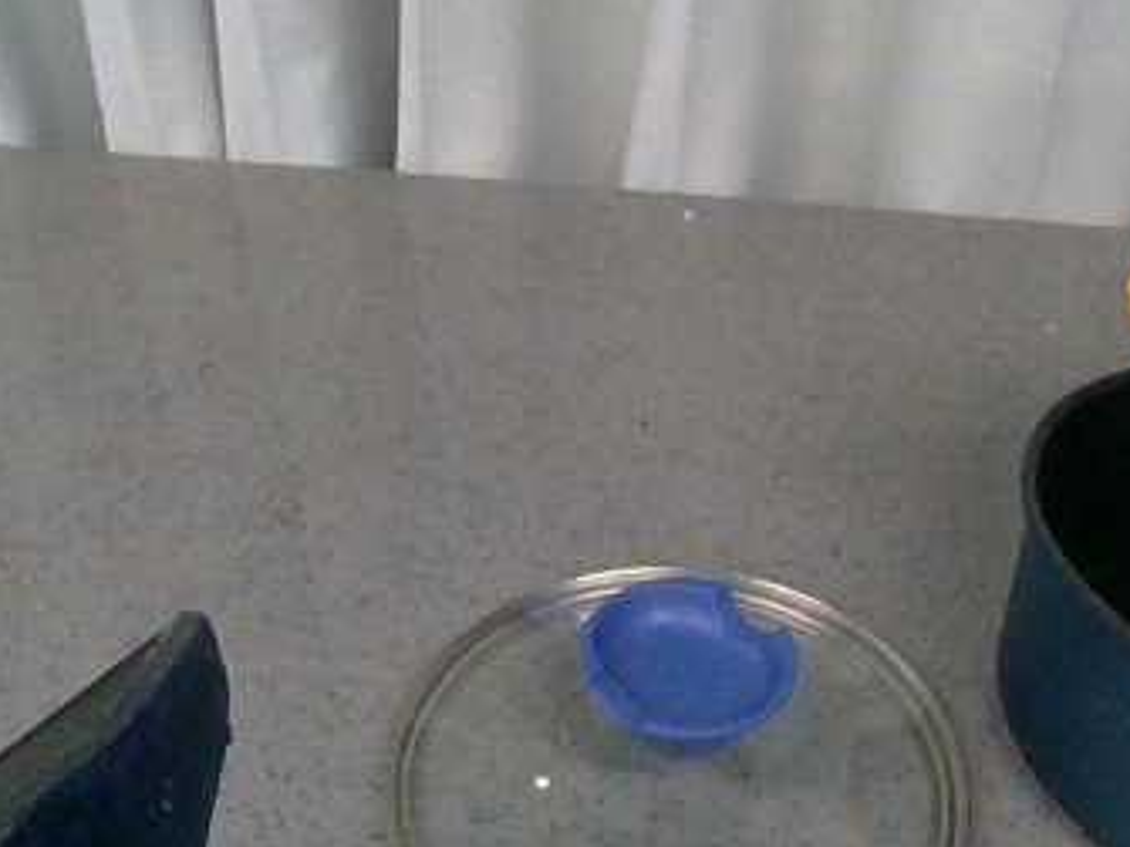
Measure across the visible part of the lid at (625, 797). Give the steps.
Physical span ~ 16.6 cm
Endpoints: (394, 773), (961, 832)
Span in pixels = sqrt((961 - 394)**2 + (832 - 773)**2) = 570 px
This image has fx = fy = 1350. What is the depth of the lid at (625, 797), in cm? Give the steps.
Depth = focal length * physical span / span in pixels = 1350 * 16.6 / 570 = 39.3 cm
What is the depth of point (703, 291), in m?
0.661
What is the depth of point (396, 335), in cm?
62.3
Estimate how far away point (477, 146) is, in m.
0.758
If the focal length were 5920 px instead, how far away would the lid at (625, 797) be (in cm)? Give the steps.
Depth = focal length * physical span / span in pixels = 5920 * 16.6 / 570 = 172.4 cm
